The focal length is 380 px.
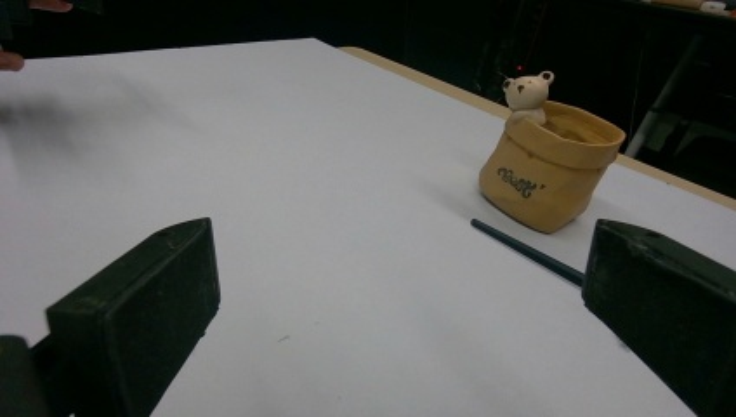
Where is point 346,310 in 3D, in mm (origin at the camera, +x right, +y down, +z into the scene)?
(-12, 58, 213)

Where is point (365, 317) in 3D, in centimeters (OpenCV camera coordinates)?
(-0.1, 6.1, 21.1)

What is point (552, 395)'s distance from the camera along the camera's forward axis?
0.184 metres

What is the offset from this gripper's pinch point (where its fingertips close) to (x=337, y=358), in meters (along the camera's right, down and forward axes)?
(-0.024, 0.069, 0.076)

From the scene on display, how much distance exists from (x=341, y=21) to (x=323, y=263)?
1.409 m

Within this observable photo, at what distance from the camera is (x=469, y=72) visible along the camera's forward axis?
1.628 meters

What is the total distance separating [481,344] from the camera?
0.203 m

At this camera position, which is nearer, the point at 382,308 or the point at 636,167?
the point at 382,308

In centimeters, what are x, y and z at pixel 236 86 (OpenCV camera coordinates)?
(-16.4, -15.3, 47.3)

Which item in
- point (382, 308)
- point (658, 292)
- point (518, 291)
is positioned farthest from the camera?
point (518, 291)

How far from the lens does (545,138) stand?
0.836ft

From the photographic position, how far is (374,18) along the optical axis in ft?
5.043

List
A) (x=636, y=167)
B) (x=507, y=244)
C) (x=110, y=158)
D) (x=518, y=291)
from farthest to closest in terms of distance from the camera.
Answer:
(x=636, y=167) → (x=110, y=158) → (x=507, y=244) → (x=518, y=291)

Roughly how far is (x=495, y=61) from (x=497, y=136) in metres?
1.660

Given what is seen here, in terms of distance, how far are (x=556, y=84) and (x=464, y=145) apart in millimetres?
1758

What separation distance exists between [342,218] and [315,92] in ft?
0.836

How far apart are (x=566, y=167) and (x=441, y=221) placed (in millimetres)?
93

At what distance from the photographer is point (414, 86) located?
0.543m

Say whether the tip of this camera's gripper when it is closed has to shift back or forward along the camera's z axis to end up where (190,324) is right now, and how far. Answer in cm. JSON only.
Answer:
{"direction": "back", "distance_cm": 4.1}

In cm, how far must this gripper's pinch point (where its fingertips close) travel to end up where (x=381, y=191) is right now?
20.1

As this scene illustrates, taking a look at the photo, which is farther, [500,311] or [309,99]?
[309,99]

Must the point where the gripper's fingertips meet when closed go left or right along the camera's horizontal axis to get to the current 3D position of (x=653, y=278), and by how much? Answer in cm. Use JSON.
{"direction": "right", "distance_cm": 4.4}

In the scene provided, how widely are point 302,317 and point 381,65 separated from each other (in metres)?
0.573

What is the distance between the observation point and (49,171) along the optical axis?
0.290 metres

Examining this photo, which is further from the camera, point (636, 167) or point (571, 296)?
point (636, 167)

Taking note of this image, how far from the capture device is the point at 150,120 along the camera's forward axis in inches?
14.79

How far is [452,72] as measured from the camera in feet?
5.420
